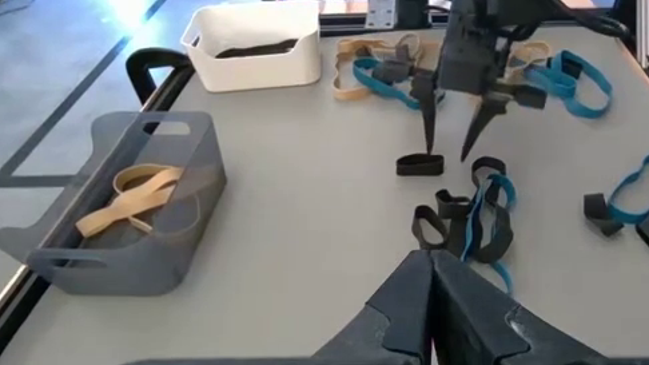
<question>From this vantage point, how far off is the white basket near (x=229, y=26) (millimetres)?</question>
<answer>It's roughly 719 mm from the lens.</answer>
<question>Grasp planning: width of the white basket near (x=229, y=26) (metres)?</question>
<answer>0.185 m, roughly.</answer>
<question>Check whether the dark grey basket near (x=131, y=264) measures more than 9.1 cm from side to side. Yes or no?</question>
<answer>yes</answer>
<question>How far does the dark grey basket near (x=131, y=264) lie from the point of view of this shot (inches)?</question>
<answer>That's 14.4 in.</answer>
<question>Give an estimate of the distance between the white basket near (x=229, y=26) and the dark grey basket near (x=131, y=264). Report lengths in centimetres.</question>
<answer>approx 49.4 cm</answer>
